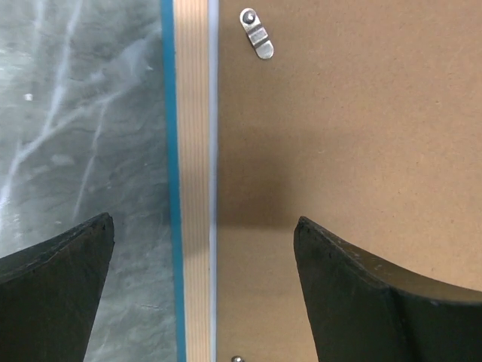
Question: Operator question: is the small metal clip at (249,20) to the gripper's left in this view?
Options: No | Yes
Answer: No

